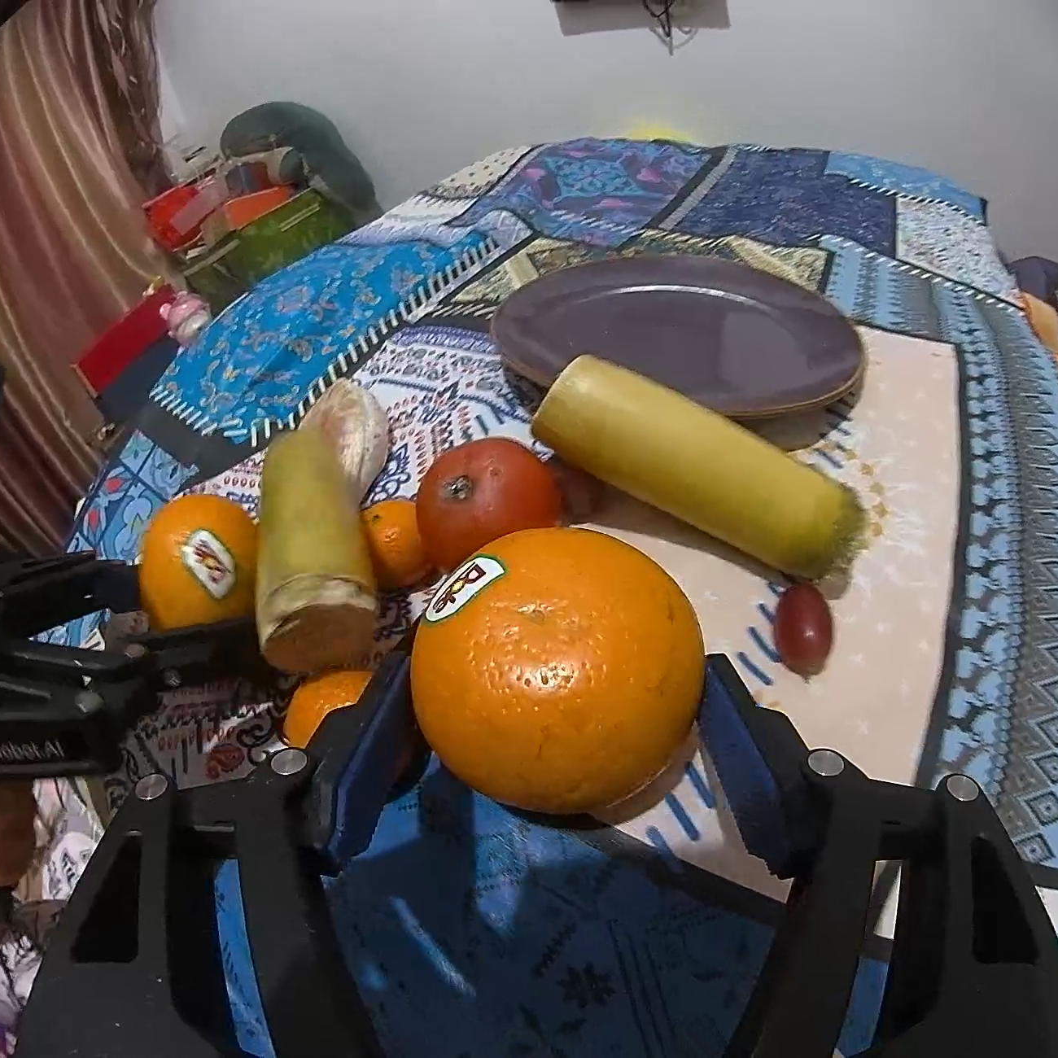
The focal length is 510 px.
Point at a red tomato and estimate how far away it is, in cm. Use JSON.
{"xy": [487, 501], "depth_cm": 14.7}
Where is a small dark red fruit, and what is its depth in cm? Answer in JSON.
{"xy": [804, 619], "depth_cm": 13.4}
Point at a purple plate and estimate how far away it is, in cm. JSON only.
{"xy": [682, 330], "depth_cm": 25.3}
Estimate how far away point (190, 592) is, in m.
0.12
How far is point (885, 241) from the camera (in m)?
0.30
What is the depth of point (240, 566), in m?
0.14
